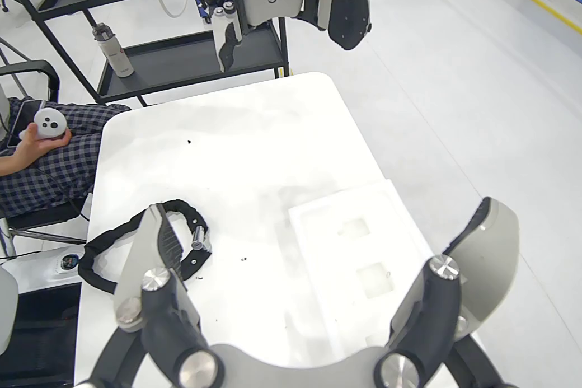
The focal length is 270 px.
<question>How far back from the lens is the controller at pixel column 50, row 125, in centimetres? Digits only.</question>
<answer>62.3</answer>
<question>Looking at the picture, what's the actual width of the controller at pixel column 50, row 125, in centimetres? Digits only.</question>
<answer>6.4</answer>
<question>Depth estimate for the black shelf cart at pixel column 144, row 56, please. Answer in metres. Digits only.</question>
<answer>1.094</answer>
